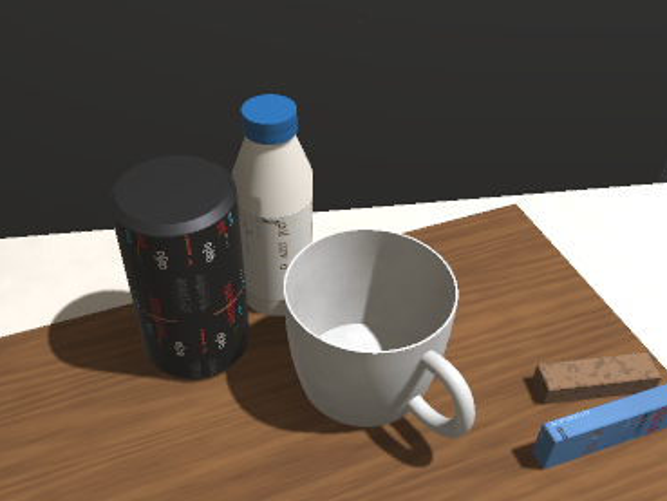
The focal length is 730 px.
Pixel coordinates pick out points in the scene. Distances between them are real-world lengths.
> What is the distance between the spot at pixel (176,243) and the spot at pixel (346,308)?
approximately 14cm
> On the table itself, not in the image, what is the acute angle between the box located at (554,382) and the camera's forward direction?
approximately 80 deg
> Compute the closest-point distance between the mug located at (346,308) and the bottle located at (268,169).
approximately 2cm
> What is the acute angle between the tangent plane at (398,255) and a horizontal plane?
approximately 88 deg
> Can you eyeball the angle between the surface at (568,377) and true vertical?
approximately 89 deg
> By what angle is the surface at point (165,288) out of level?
approximately 90 deg
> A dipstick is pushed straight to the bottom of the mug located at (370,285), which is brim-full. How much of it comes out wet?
approximately 7cm
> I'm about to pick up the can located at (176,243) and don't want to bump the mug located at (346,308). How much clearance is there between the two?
approximately 3cm
